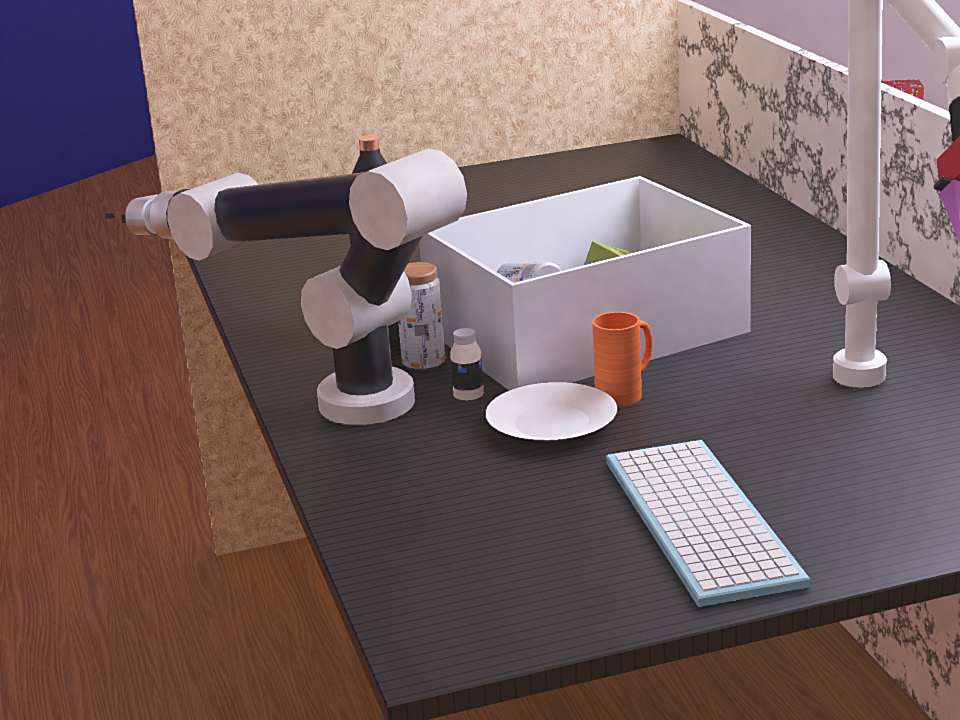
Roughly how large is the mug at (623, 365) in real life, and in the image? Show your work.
Actual span: about 13.1 cm
Edge pixels: (621, 312), (625, 405)
Span in pixels = sqrt((625 - 621)^2 + (405 - 312)^2) = 93 px
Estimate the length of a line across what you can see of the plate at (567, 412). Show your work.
Actual span: about 17.5 cm
Edge pixels: (486, 412), (615, 412)
Span in pixels = 615 - 486 = 129 px
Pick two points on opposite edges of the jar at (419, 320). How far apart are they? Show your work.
Actual span: about 15.9 cm
Edge pixels: (415, 262), (424, 370)
Span in pixels = sqrt((424 - 415)^2 + (370 - 262)^2) = 108 px
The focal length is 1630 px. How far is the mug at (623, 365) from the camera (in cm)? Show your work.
Distance from the camera = focal length * actual span / span in pixels = 1630 * 13.1 / 93 = 229.6 cm
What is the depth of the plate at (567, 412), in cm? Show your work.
Distance from the camera = focal length * actual span / span in pixels = 1630 * 17.5 / 129 = 221.1 cm
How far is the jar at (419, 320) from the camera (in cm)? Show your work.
Distance from the camera = focal length * actual span / span in pixels = 1630 * 15.9 / 108 = 240.0 cm
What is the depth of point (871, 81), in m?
2.110
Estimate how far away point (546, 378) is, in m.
2.315
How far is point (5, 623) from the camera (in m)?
3.300
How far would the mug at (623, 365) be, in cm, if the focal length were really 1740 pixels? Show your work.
Distance from the camera = focal length * actual span / span in pixels = 1740 * 13.1 / 93 = 245.1 cm
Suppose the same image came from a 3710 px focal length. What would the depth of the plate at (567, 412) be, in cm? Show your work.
Distance from the camera = focal length * actual span / span in pixels = 3710 * 17.5 / 129 = 503.3 cm
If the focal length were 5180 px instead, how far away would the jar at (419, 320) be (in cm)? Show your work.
Distance from the camera = focal length * actual span / span in pixels = 5180 * 15.9 / 108 = 762.6 cm
